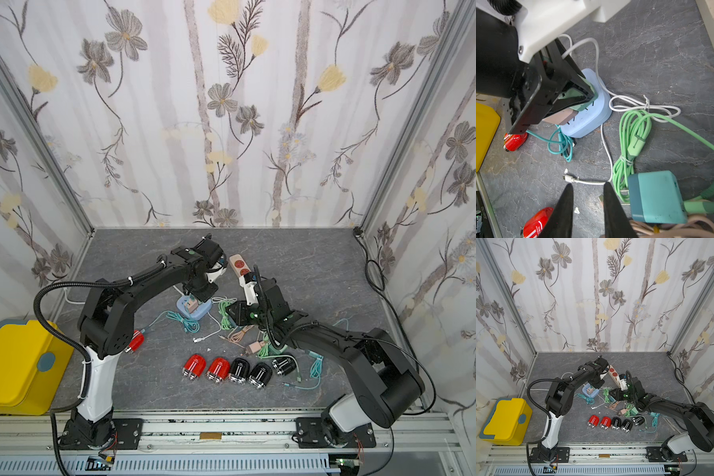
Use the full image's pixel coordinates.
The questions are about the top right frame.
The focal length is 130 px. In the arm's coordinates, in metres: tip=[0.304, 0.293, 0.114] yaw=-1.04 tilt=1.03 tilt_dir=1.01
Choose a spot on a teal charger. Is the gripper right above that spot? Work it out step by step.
Teal charger: at (656, 195)
Where the gripper would land: (624, 186)
Offset right in the image ≈ 0.031 m
Offset up in the image ≈ -0.005 m
Image right, in the arm's axes = (cos(yaw), sin(yaw)) = (cos(-1.04), sin(-1.04)) = (0.506, -0.862)
Image up, in the arm's axes = (-sin(yaw), cos(yaw)) = (0.862, 0.506)
Move = offset right · image right + offset up · image up = 0.031 · (0.506, -0.862) + (-0.005) · (0.862, 0.506) = (0.011, -0.029) m
Target = tip + move = (0.304, 0.293) + (0.011, -0.029) = (0.315, 0.264) m
Distance to move = √(0.011² + (-0.029)²) = 0.031 m
Lined up (within 0.02 m)? 0.031 ≥ 0.02, so no
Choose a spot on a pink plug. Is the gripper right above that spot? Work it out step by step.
Pink plug: at (559, 118)
Where the gripper would land: (624, 186)
Offset right in the image ≈ -0.078 m
Offset up in the image ≈ 0.083 m
Image right, in the arm's axes = (cos(yaw), sin(yaw)) = (cos(-1.04), sin(-1.04)) = (0.506, -0.862)
Image up, in the arm's axes = (-sin(yaw), cos(yaw)) = (0.862, 0.506)
Move = offset right · image right + offset up · image up = -0.078 · (0.506, -0.862) + 0.083 · (0.862, 0.506) = (0.032, 0.109) m
Target = tip + move = (0.304, 0.293) + (0.032, 0.109) = (0.336, 0.402) m
Distance to move = √(0.032² + 0.109²) = 0.114 m
Lined up (within 0.02 m)? 0.114 ≥ 0.02, so no
